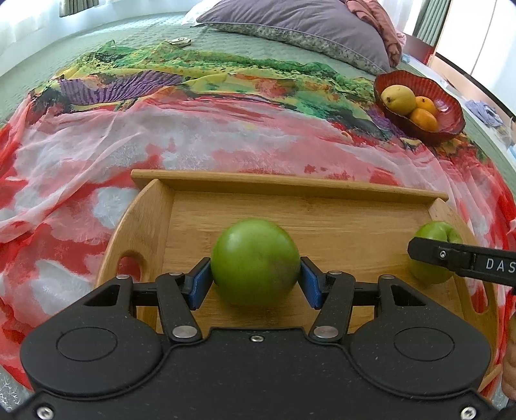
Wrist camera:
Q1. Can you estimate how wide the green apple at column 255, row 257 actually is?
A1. 0.050m wide.

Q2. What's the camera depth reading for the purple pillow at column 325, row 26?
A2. Estimated at 0.570m.

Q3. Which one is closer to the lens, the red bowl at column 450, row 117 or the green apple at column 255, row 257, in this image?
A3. The green apple is closer to the camera.

